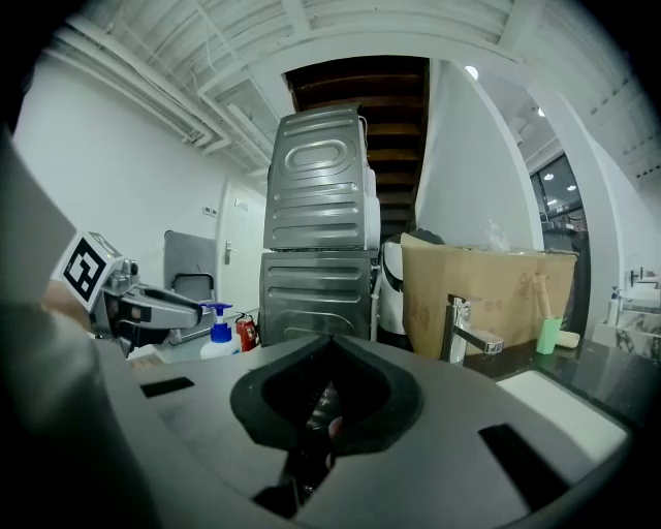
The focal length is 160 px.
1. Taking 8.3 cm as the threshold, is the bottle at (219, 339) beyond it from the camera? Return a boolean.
true
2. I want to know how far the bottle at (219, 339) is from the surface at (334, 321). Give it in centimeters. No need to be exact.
49
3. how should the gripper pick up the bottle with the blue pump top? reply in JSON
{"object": "pump bottle", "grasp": "around the body, below the pump", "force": "gentle", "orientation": "keep upright", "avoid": "pressing down on the pump head"}
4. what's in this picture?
A wrist or gripper camera view of a white-walled room with two stacked metal appliances in front of a wooden staircase, a cardboard box and a tap by a dark counter on the right, and another gripper-like device with a black and white marker on the left.
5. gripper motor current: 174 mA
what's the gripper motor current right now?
174 mA
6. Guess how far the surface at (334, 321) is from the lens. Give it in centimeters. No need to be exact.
62
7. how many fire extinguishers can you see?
There is one red fire extinguisher.
